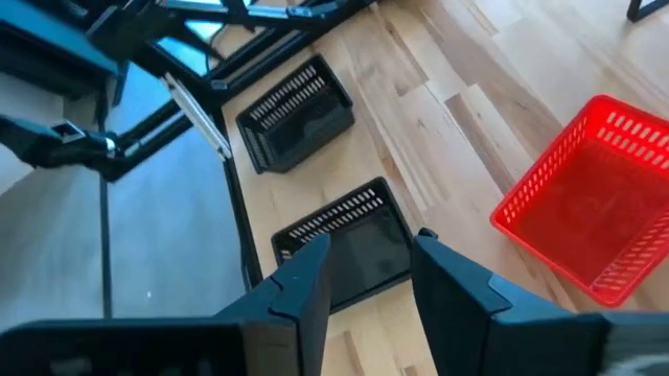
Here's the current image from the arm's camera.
1. Which of the two, the spot at column 35, row 158 or the spot at column 27, row 99, is further from the camera?
the spot at column 27, row 99
2. If you measured straight from the spot at column 246, row 144 to the spot at column 358, row 205 with a ruler, what would you get? Round it.
20 cm
3. Please give distance of the spot at column 590, row 125 from the spot at column 198, row 308. Round it.
151 cm
4. Between the spot at column 465, row 153 and the spot at column 27, row 99, what's the distance? Round it.
320 cm
5. I need to know which is nearer the camera, the spot at column 198, row 308 or the spot at column 590, row 125.
the spot at column 590, row 125
6. what depth is the spot at column 246, row 144 at
Round it.
49 cm
7. Depth reading at the spot at column 358, row 205? Round it.
40 cm
8. Estimate the camera's range to the spot at column 465, row 153. Round it.
40 cm
